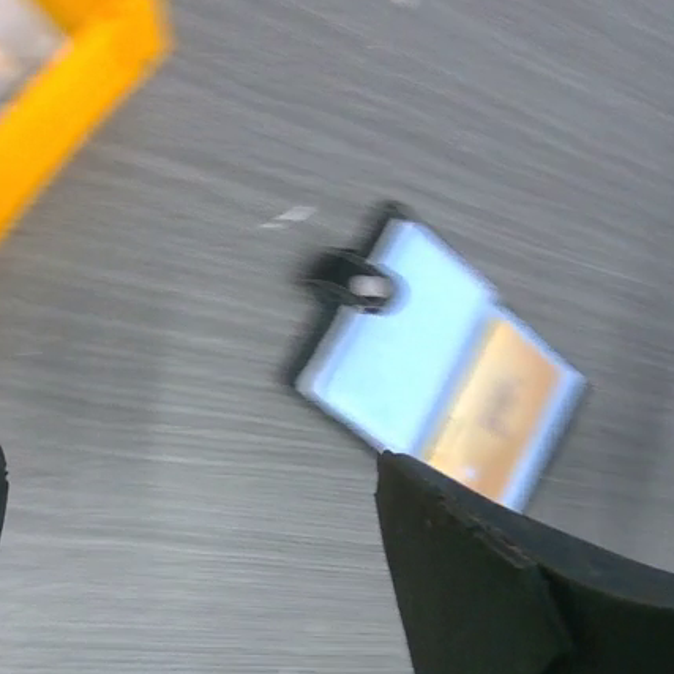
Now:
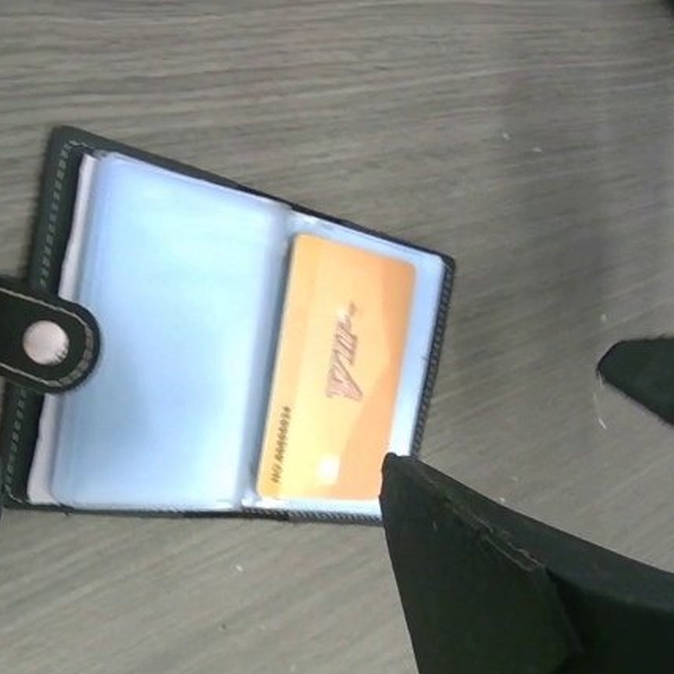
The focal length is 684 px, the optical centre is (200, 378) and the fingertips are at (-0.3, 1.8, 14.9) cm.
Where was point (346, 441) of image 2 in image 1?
[484, 465]
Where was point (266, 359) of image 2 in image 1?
[450, 379]
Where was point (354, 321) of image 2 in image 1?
[516, 388]
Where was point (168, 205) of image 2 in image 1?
[430, 262]
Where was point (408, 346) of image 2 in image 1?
[537, 424]
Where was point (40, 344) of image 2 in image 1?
[360, 285]
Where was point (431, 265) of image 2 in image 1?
[570, 379]
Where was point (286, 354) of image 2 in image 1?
[463, 384]
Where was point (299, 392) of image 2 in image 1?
[463, 413]
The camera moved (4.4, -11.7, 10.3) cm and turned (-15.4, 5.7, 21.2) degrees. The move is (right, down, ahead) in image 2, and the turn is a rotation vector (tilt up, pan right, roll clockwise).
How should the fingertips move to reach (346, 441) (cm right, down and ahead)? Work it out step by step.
Same point in image 1: (484, 465)
Lens distortion: small
Corrected for the turn = (484, 465) rotated by (15.4, -5.7, -21.2) degrees = (392, 189)
Parallax in y = 189 - 441 = -252 px
Pixels from centre = 189 - 378 = -189 px
Depth = (focal length * move down - pixels from centre * move ahead) / parallax = (684 * (-11.7) - (-189) * 10.3) / (-252) = (-8002.8 - (-1946.7)) / (-252) = -6056.1 / (-252) = 24.0 cm
Right of the camera = (x - centre x) * depth / focal length = (346 - 200) * 24.0 / 684 = 5.1 cm
Down from the camera = (y - centre y) * depth / focal length = (441 - 378) * 24.0 / 684 = 2.2 cm
Offset = (right, down, depth) - fingertips = (5.1, 2.2, 24.0) - (-0.3, 1.8, 14.9) = (5.4, 0.4, 9.1) cm
Between the fingers? no
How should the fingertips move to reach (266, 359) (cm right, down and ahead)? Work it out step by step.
Same point in image 1: (450, 379)
Lens distortion: small
Corrected for the turn = (450, 379) rotated by (15.4, -5.7, -21.2) degrees = (336, 116)
Parallax in y = 116 - 359 = -243 px
Pixels from centre = 116 - 378 = -262 px
Depth = (focal length * move down - pixels from centre * move ahead) / parallax = (684 * (-11.7) - (-262) * 10.3) / (-243) = (-8002.8 - (-2698.6)) / (-243) = -5304.2 / (-243) = 21.8 cm
Right of the camera = (x - centre x) * depth / focal length = (266 - 200) * 21.8 / 684 = 2.1 cm
Down from the camera = (y - centre y) * depth / focal length = (359 - 378) * 21.8 / 684 = -0.6 cm
Offset = (right, down, depth) - fingertips = (2.1, -0.6, 21.8) - (-0.3, 1.8, 14.9) = (2.4, -2.4, 6.9) cm
Between the fingers? no
